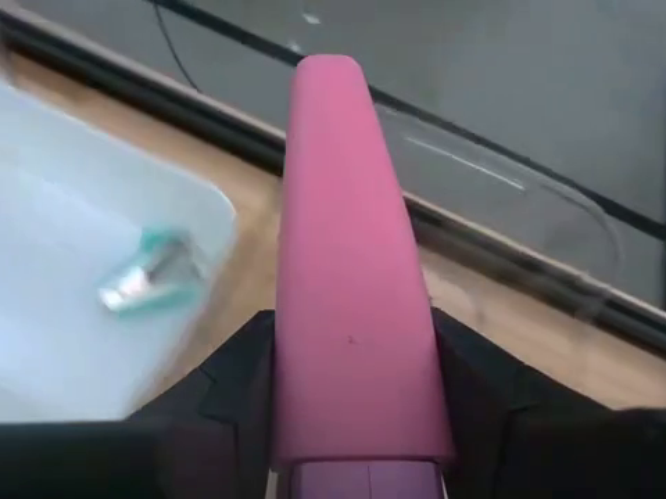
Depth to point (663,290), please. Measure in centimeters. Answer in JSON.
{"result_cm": 151.6}
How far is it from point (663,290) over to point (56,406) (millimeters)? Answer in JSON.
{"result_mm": 1770}
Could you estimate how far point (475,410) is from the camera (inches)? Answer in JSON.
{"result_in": 2.9}
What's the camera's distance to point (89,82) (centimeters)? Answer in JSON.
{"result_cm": 32.4}
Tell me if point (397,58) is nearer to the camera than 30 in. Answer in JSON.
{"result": false}
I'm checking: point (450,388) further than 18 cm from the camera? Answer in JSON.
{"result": false}
